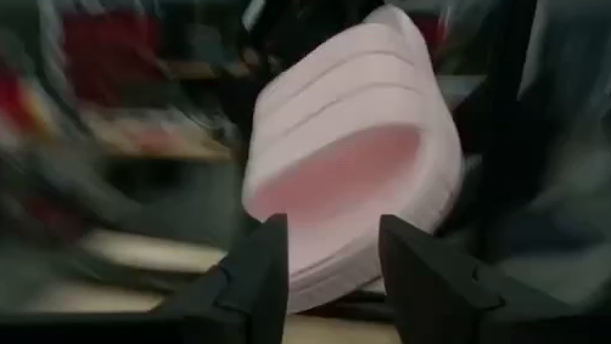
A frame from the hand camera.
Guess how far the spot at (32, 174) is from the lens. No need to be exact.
269 cm
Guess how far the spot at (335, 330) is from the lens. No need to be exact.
68 cm
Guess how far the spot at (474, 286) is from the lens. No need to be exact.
7 cm
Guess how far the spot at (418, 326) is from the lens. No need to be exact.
8 cm
